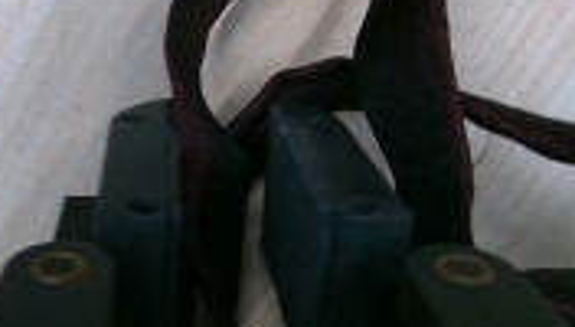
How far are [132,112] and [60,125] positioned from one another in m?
0.01

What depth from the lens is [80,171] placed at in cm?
11.4

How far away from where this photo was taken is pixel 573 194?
0.12 metres

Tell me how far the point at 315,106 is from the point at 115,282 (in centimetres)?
4.3

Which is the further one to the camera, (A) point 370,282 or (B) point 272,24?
(B) point 272,24

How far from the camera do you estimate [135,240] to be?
76 millimetres

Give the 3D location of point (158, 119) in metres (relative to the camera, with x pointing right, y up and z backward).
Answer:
(-0.018, 0.006, -0.096)

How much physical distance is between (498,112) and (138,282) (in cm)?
6.5

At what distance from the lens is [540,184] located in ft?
0.40

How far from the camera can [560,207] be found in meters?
0.12

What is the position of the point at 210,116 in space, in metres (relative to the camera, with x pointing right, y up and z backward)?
(-0.011, 0.006, -0.096)

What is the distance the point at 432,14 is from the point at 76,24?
56 mm

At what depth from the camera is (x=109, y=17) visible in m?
0.12

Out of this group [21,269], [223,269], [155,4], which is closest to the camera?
[21,269]

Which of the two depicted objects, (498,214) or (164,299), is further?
(498,214)

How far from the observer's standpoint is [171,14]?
0.10m

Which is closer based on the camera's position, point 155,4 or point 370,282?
point 370,282

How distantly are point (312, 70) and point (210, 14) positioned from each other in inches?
0.69

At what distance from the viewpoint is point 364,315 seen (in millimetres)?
82

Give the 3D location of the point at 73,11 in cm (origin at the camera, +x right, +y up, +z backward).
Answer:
(-3.6, 2.5, -11.5)

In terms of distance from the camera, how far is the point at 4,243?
0.11m

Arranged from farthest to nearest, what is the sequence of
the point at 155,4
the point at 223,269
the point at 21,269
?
the point at 155,4
the point at 223,269
the point at 21,269

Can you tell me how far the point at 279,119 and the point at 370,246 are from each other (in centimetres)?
2.5
